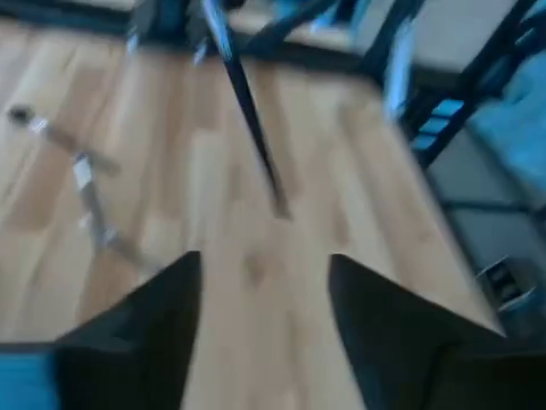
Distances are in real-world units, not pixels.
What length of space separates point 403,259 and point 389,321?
0.366 meters

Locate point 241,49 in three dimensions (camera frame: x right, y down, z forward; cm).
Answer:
(-5.3, -25.6, 60.8)

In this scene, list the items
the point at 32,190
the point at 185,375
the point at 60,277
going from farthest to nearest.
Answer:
the point at 32,190, the point at 60,277, the point at 185,375

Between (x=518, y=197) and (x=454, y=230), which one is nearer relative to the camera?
(x=454, y=230)

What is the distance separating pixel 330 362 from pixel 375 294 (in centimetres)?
26.4

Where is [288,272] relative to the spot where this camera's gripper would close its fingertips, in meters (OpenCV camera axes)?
(0.014, 0.046, 0.255)

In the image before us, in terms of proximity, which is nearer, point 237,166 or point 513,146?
point 237,166

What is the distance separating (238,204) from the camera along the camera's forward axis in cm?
40.5

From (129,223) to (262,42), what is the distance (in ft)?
1.332

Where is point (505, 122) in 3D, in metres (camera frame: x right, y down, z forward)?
(1.419, -0.505, 2.390)

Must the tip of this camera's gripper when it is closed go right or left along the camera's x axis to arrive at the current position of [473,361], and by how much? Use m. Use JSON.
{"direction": "right", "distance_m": 0.029}

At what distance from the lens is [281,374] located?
0.299 metres

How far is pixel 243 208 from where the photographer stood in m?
0.404

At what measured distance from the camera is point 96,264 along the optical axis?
1.024 ft

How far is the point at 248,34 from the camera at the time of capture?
626 millimetres

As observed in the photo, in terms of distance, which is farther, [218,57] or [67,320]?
[218,57]

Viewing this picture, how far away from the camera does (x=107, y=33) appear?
0.556 metres

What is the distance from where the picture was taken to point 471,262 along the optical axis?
1.446 ft

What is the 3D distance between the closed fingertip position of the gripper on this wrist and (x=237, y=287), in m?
0.238

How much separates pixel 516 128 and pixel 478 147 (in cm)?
22.0

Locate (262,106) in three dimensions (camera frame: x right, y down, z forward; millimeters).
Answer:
(-17, -144, 542)

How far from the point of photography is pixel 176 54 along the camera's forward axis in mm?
575

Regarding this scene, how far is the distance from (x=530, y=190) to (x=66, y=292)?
2491mm

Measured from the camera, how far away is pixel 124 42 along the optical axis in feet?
1.829

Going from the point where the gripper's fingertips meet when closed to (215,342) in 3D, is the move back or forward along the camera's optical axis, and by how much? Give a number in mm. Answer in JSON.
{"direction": "forward", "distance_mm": 190}

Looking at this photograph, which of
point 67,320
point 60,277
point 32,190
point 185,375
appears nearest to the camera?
point 185,375

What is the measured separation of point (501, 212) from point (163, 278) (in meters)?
2.243
